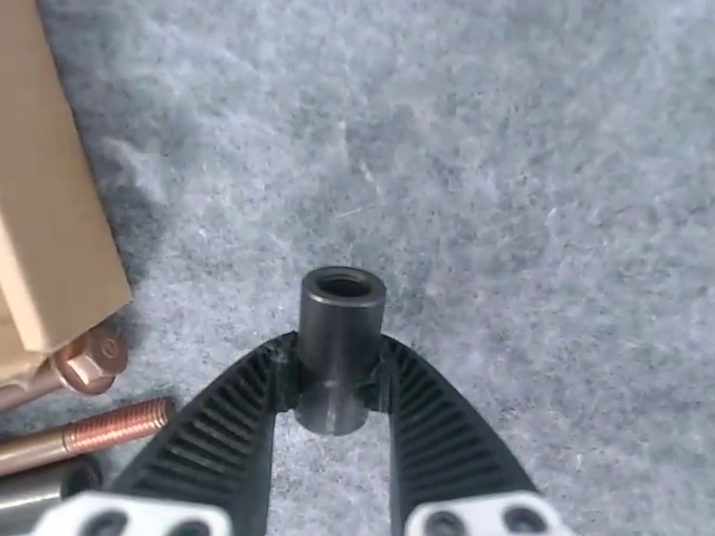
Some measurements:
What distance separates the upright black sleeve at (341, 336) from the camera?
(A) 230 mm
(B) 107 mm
B
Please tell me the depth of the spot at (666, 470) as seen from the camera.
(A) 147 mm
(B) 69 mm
A
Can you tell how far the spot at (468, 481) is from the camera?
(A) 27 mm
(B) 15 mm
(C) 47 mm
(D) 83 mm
D
